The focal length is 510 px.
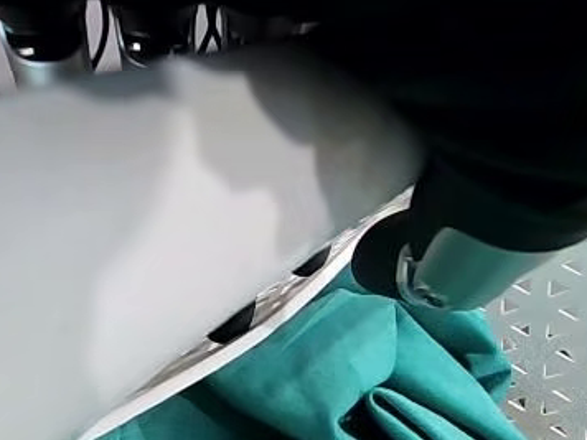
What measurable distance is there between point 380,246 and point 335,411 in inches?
1.64

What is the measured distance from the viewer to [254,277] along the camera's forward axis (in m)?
0.07

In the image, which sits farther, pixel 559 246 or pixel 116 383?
pixel 559 246

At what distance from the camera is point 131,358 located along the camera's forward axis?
6.1 centimetres

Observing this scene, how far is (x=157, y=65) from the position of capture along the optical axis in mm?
68

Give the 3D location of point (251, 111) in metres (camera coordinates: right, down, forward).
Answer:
(-0.006, -0.015, 0.071)

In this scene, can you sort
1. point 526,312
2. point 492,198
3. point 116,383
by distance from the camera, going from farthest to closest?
point 526,312 → point 492,198 → point 116,383

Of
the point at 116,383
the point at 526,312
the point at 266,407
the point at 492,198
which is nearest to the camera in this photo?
the point at 116,383

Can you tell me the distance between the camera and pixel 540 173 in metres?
0.07

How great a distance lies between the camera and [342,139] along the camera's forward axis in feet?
0.26

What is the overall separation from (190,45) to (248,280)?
2.12 inches

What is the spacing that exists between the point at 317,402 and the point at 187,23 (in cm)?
8.5

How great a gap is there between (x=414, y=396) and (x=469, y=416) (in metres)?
0.02

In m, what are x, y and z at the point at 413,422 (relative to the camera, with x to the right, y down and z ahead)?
(0.030, 0.051, 0.128)

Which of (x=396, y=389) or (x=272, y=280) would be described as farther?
(x=396, y=389)

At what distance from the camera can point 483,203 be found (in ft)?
0.27

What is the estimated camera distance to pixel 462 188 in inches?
3.23

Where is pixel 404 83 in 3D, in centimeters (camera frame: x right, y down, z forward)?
(1.3, -1.6, 6.6)

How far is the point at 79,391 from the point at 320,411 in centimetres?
7.3

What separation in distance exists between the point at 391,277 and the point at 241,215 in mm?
48

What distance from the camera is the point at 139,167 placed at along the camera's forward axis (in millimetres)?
61

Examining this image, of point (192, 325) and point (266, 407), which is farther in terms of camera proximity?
point (266, 407)

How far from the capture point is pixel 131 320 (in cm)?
6.0
